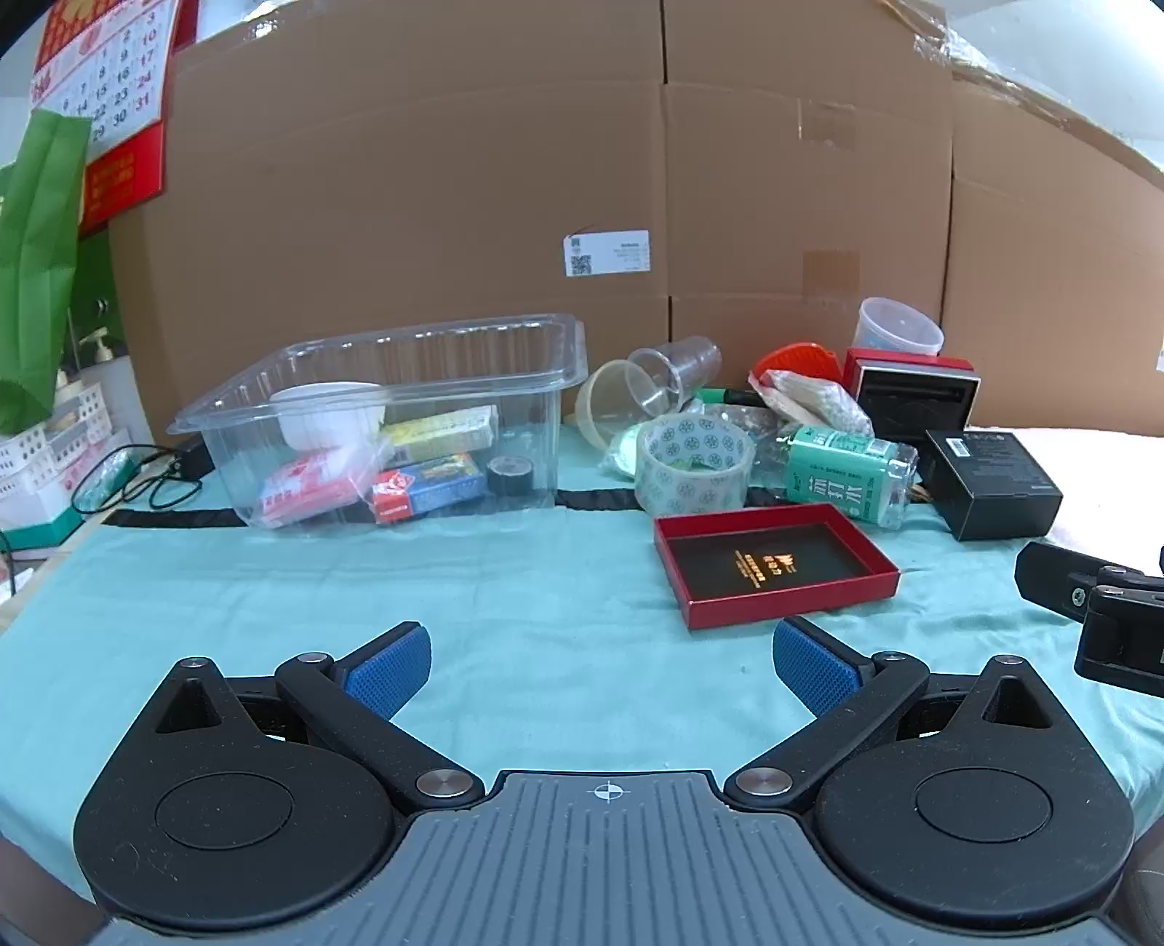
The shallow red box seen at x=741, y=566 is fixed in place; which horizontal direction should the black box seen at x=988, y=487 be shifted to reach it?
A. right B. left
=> B
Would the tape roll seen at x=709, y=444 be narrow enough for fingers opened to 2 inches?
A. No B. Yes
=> A
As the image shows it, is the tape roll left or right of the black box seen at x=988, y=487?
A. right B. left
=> B
